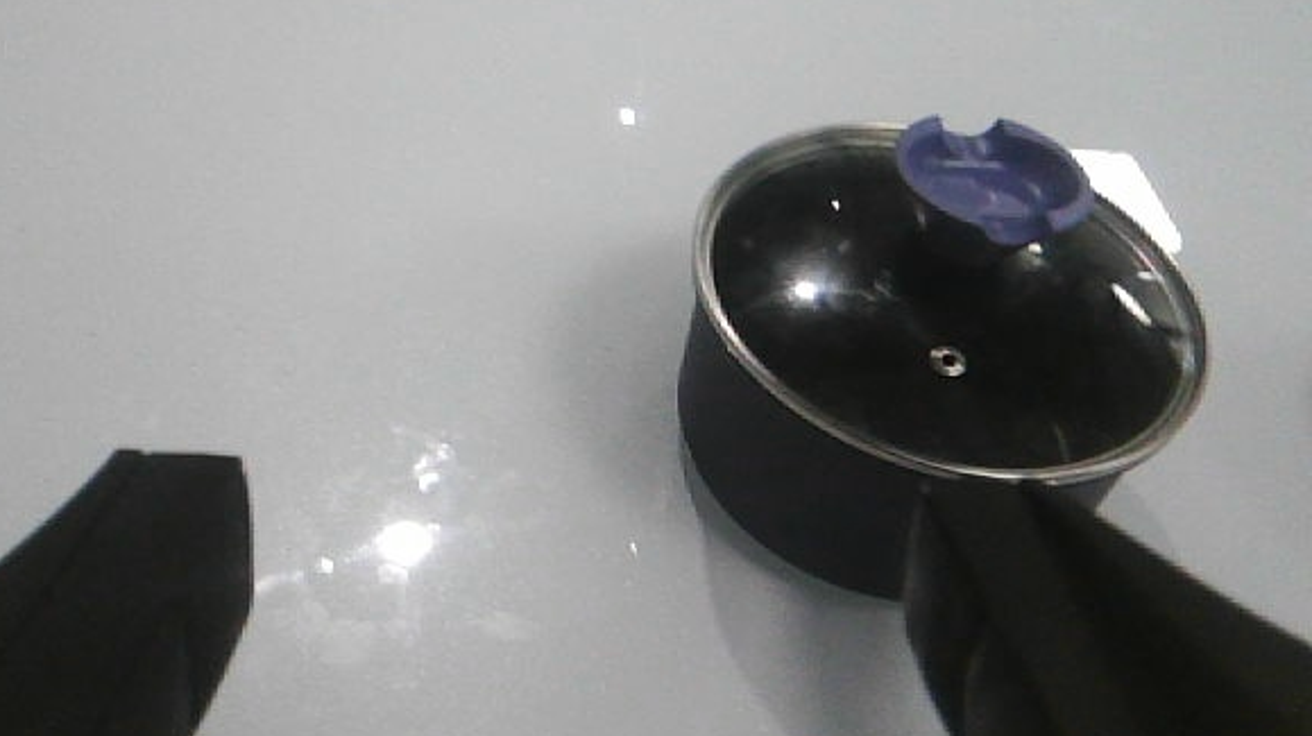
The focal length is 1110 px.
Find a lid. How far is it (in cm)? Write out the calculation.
Position in the image: (1048, 358)
Endpoints: (698, 277), (1200, 315)
Size in the image = √((1200 − 698)² + (315 − 277)²) = 503 px
Physical size ≈ 16.8 cm
Depth = focal length × physical size ÷ size in the image = 1110 × 16.8 ÷ 503 = 37.1 cm
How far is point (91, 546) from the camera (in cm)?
9.0
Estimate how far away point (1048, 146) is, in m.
0.349
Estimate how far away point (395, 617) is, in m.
0.373
